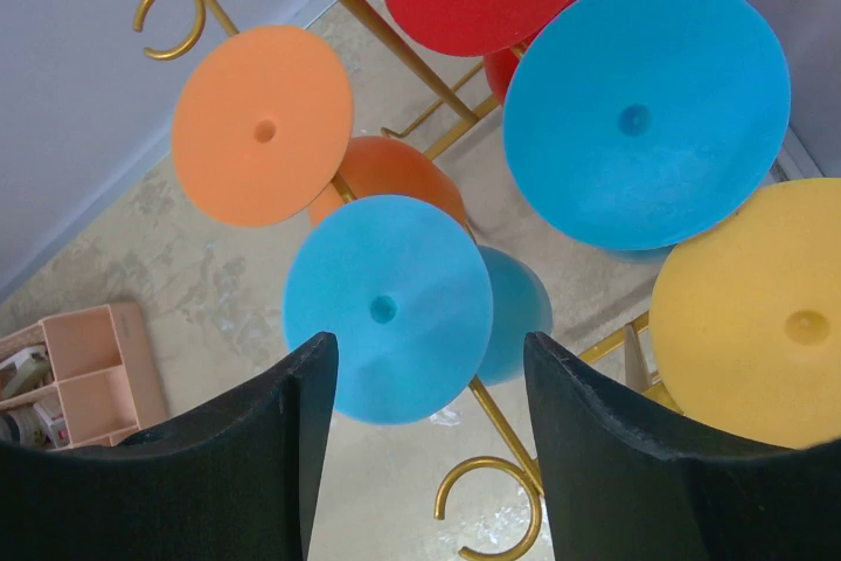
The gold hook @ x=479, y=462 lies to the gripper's right.
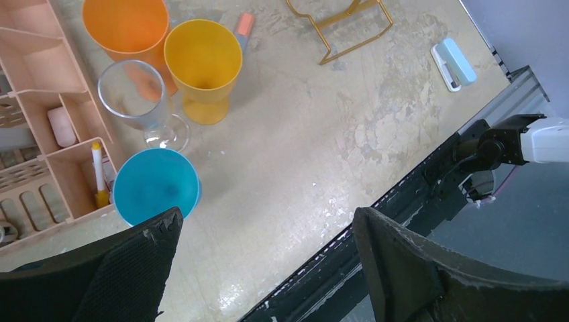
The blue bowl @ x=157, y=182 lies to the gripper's left.
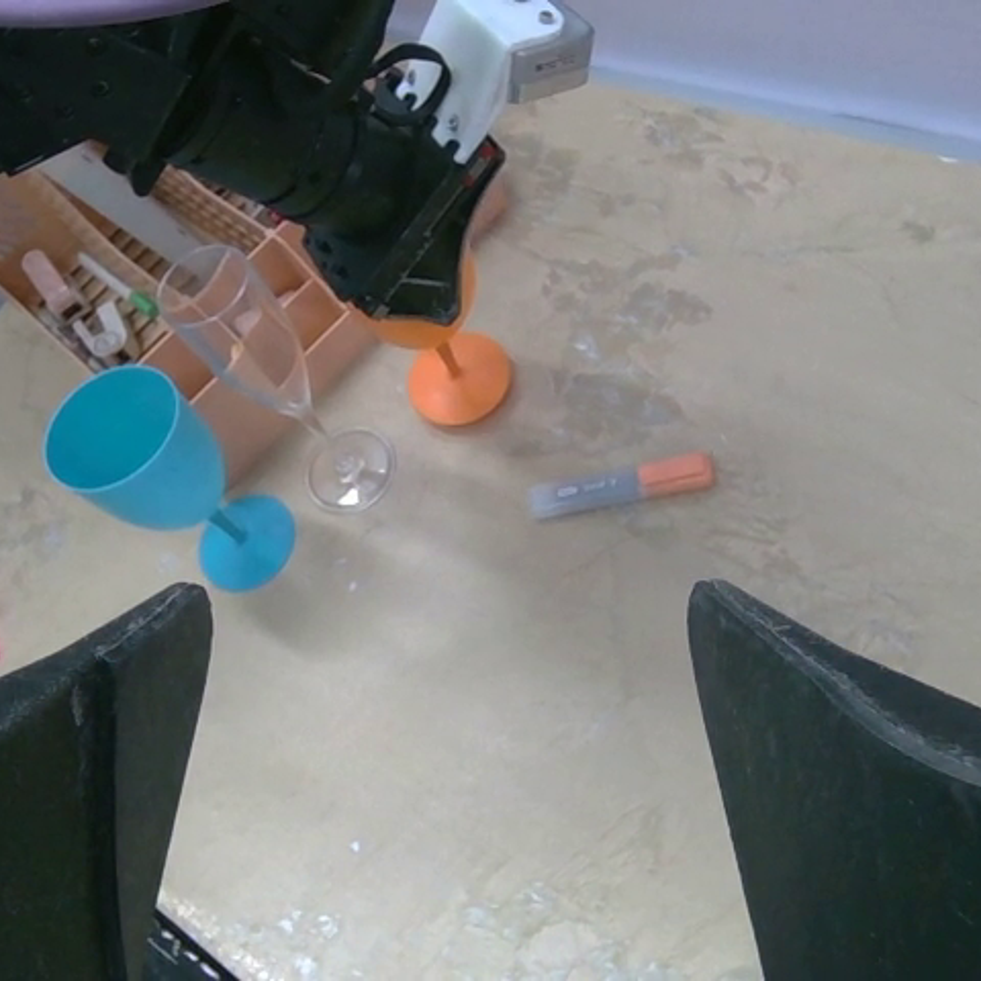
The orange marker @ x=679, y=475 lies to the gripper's right.
